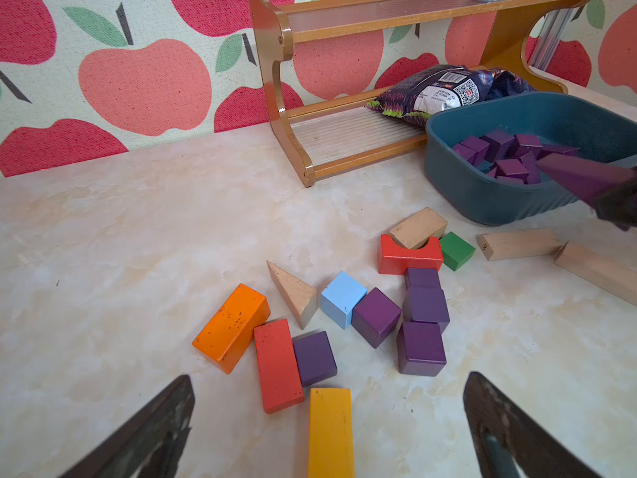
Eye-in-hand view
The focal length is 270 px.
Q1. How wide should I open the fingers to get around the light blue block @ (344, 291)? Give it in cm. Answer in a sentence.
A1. The width of the light blue block @ (344, 291) is 2.8 cm.

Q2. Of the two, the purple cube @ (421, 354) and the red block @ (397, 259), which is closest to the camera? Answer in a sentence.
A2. Of the red block @ (397, 259) and the purple cube @ (421, 354), the one nearer the lens is the purple cube.

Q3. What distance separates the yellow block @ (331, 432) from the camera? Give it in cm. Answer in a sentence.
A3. The camera sees the yellow block @ (331, 432) at a depth of 18.0 cm.

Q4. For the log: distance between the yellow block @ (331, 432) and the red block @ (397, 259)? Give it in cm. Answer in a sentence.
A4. A string stretched from the yellow block @ (331, 432) to the red block @ (397, 259) would measure 14.5 cm.

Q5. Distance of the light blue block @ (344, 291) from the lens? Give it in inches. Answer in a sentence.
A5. The light blue block @ (344, 291) appears at a camera distance of 9.2 in.

